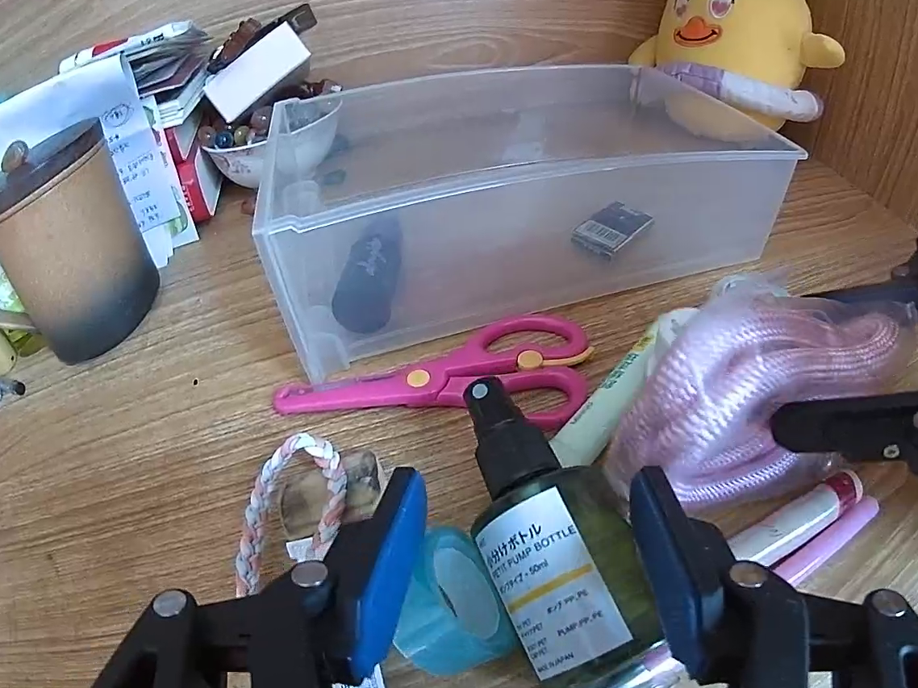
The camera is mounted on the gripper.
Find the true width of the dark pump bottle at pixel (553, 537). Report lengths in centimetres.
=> about 3.8 centimetres
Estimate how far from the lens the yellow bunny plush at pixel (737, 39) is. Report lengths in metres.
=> about 0.307 metres
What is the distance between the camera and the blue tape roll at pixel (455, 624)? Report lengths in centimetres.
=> about 10.4 centimetres
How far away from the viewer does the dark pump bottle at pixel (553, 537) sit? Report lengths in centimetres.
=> about 11.3 centimetres
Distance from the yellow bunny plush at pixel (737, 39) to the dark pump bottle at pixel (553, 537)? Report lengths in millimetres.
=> about 385 millimetres
